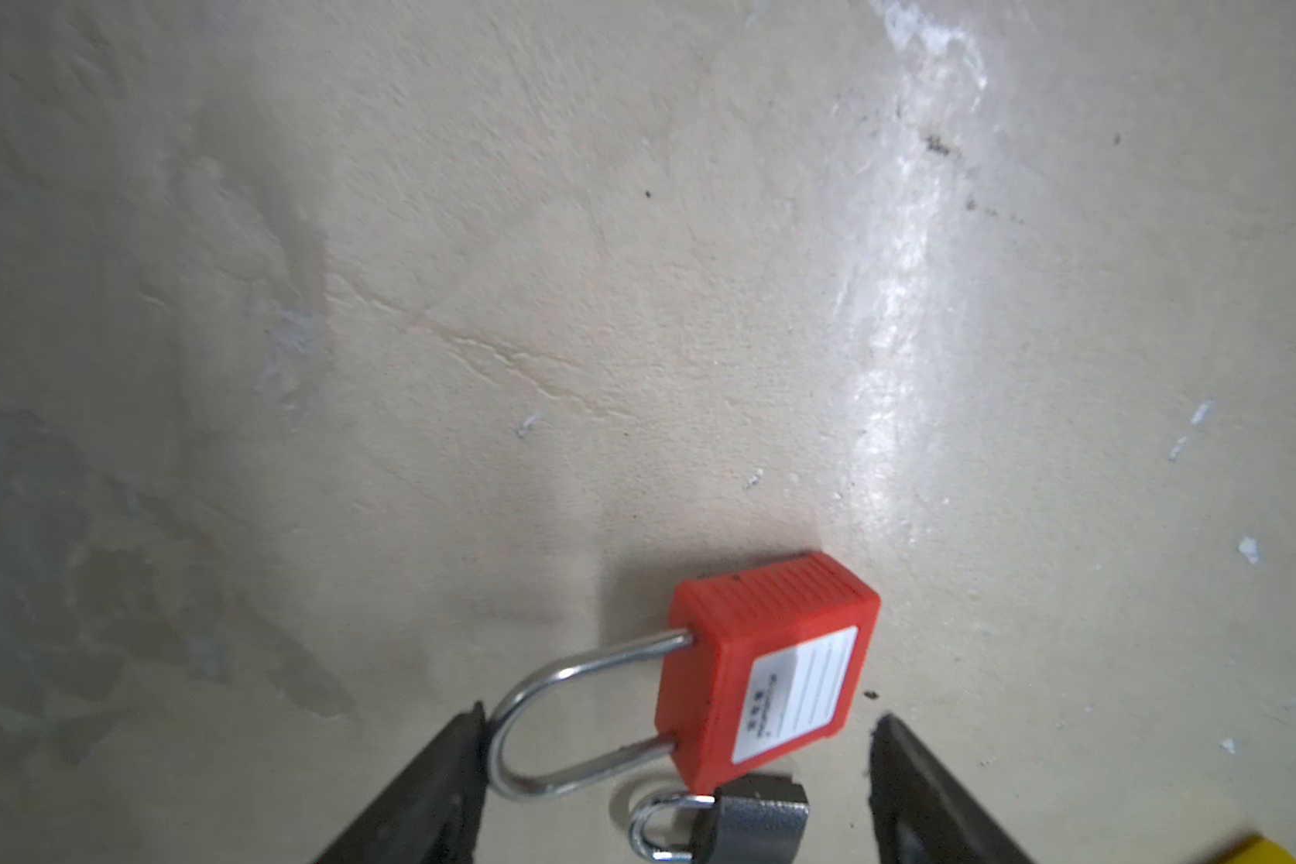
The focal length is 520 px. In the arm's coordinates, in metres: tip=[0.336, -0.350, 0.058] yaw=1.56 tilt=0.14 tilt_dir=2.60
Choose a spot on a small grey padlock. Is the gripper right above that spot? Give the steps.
Small grey padlock: at (750, 837)
Where the gripper would land: (667, 657)
Offset right in the image: about 0.024 m
Offset up in the image: about -0.070 m
Image right, in the arm's axes = (cos(yaw), sin(yaw)) = (cos(1.56), sin(1.56)) = (0.011, 1.000)
Image up, in the arm's axes = (-sin(yaw), cos(yaw)) = (-1.000, 0.011)
Move = offset right * image right + offset up * image up = 0.024 * (0.011, 1.000) + (-0.070) * (-1.000, 0.011) = (0.070, 0.023) m
Goal = tip + move = (0.336, -0.350) + (0.070, 0.023) = (0.406, -0.327) m
Distance to move = sqrt(0.070^2 + 0.023^2) = 0.074 m
Lined up (within 0.02 m)? 0.074 >= 0.02, so no
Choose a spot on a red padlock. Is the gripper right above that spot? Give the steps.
Red padlock: at (769, 659)
Where the gripper would land: (667, 657)
Offset right in the image: about 0.021 m
Offset up in the image: about 0.002 m
Image right, in the arm's axes = (cos(yaw), sin(yaw)) = (cos(1.56), sin(1.56)) = (0.011, 1.000)
Image up, in the arm's axes = (-sin(yaw), cos(yaw)) = (-1.000, 0.011)
Move = offset right * image right + offset up * image up = 0.021 * (0.011, 1.000) + 0.002 * (-1.000, 0.011) = (-0.002, 0.021) m
Goal = tip + move = (0.336, -0.350) + (-0.002, 0.021) = (0.334, -0.329) m
Distance to move = sqrt((-0.002)^2 + 0.021^2) = 0.021 m
Lined up (within 0.02 m)? 0.021 >= 0.02, so no
